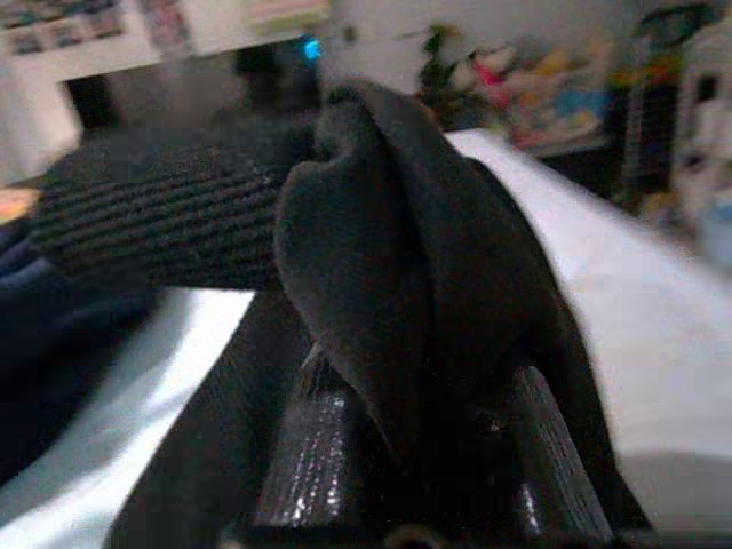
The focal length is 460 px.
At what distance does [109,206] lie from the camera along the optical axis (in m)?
0.064

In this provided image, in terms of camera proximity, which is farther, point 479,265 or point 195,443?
point 195,443

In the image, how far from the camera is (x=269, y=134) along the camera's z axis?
6.5 centimetres

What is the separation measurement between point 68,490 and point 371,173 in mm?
197

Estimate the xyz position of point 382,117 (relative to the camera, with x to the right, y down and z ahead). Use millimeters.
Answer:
(2, -21, 64)

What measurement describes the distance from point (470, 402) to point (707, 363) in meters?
0.181

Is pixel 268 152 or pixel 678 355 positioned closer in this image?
pixel 268 152

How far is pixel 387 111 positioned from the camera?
0.213 feet

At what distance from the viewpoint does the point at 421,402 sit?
0.060 meters

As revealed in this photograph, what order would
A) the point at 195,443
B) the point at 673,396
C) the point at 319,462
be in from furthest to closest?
the point at 673,396, the point at 195,443, the point at 319,462

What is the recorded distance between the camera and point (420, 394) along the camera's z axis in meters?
0.060

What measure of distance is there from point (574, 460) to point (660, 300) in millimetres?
213

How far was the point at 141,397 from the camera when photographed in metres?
0.225

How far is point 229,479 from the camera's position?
7.3cm

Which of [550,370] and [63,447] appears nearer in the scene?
[550,370]

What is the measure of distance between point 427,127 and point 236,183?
2.8 centimetres

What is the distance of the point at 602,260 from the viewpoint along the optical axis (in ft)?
0.914

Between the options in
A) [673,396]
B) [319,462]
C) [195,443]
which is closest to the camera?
[319,462]

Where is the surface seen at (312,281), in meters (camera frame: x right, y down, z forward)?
(-0.006, 0.002, 0.056)

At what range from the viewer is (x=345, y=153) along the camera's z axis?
59 mm

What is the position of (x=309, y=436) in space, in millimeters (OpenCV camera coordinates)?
(-7, 20, 56)

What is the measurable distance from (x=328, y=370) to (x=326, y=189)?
2.3cm
